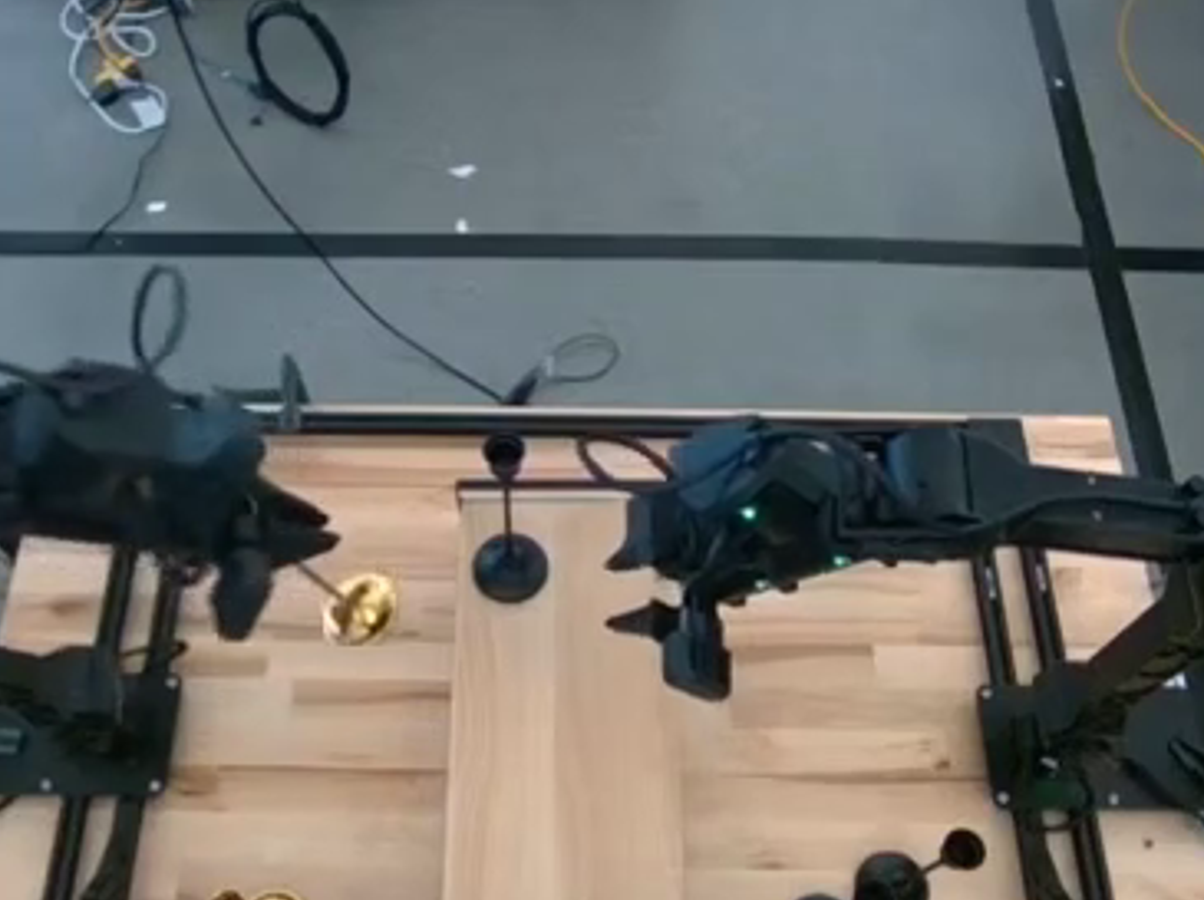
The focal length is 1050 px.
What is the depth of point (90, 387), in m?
0.57
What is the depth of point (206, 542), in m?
0.67
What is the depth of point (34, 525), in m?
0.61
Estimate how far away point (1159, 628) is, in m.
0.76
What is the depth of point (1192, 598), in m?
0.70
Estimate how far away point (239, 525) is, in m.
0.66
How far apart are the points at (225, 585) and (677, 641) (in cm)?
28.2
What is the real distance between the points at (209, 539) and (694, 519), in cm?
30.9
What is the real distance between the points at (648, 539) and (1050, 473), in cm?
23.9
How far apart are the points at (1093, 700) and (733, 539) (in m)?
0.40
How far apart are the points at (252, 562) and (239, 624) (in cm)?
4.0
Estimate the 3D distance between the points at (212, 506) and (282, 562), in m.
0.07
